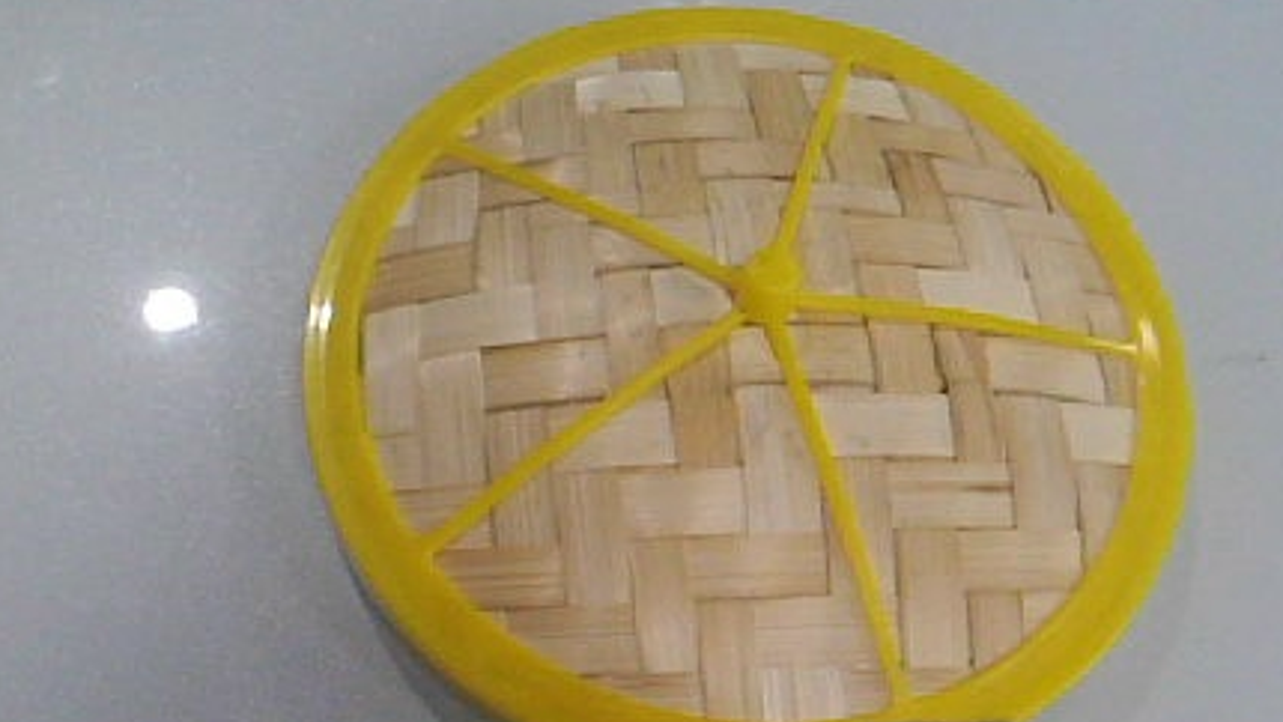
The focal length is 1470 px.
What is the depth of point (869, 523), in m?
0.337
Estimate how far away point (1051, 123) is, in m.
0.434
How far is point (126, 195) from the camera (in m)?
0.398
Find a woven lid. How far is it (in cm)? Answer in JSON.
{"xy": [750, 419], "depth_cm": 34.1}
